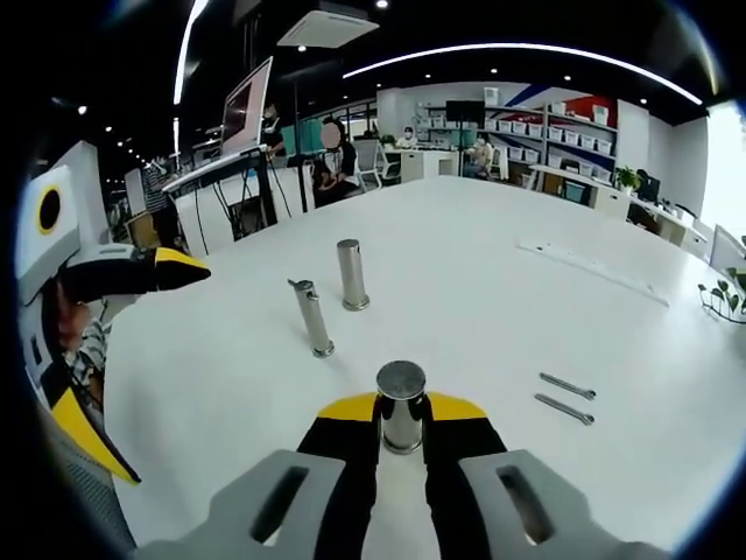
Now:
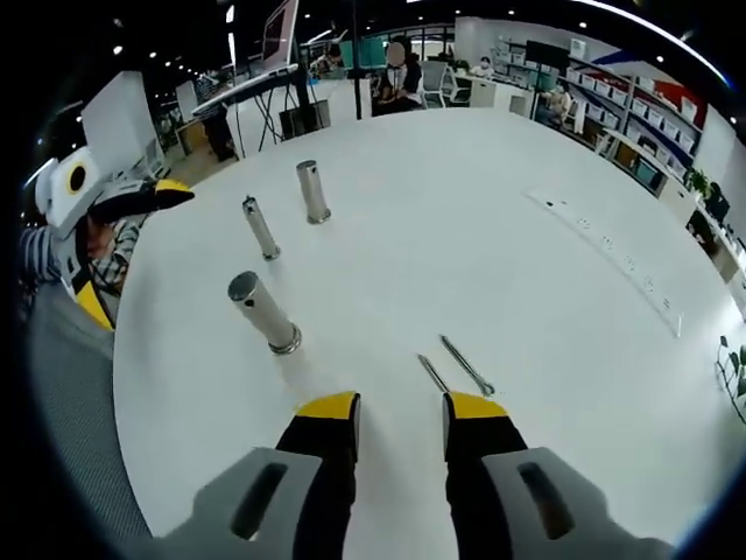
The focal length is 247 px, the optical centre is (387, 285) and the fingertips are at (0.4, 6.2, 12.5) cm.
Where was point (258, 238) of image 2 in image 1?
[309, 331]
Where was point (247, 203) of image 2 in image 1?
[303, 286]
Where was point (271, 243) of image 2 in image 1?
[324, 336]
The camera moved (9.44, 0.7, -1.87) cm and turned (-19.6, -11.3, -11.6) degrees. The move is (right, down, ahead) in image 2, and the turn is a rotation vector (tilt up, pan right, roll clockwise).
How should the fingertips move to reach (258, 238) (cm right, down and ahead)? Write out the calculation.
Match in image 1: (309, 331)
Lens distortion: too large to triangulate
Estimated depth ≈ 19.7 cm
Right of the camera ≈ -11.6 cm
Down from the camera ≈ -4.2 cm
From the fingertips = (right, down, depth) - fingertips = (-11.6, -4.2, 19.7) - (0.4, 6.2, 12.5) = (-12.0, -10.4, 7.2) cm
Would closing now pinch that exact spot? no
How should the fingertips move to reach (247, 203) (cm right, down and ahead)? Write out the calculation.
Match in image 1: (303, 286)
Lens distortion: too large to triangulate
Estimated depth ≈ 16.7 cm
Right of the camera ≈ -11.2 cm
Down from the camera ≈ -6.5 cm
From the fingertips = (right, down, depth) - fingertips = (-11.2, -6.5, 16.7) - (0.4, 6.2, 12.5) = (-11.6, -12.7, 4.2) cm
Would closing now pinch that exact spot? no
